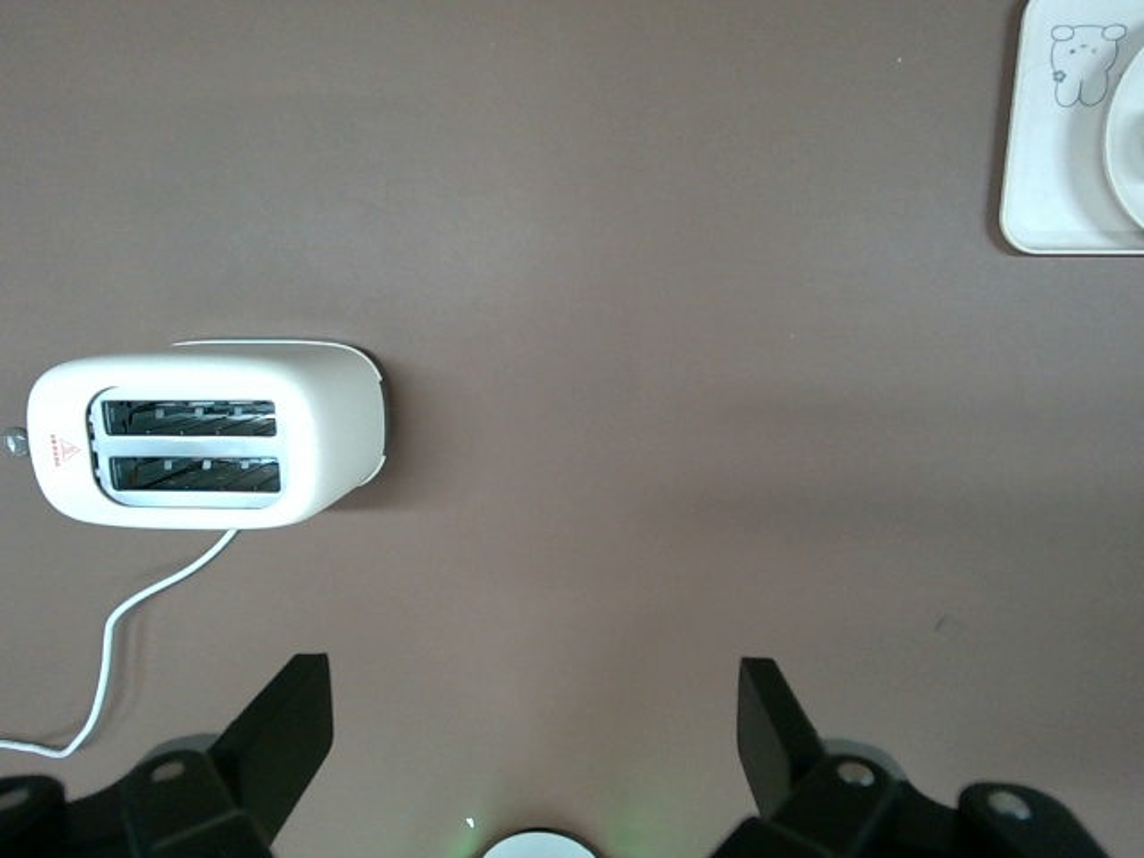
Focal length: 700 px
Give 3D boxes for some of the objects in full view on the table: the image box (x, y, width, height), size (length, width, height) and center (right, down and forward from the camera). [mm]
white toaster: [27, 340, 361, 189]; [223, 133, 162]; [-280, -6, 578] mm

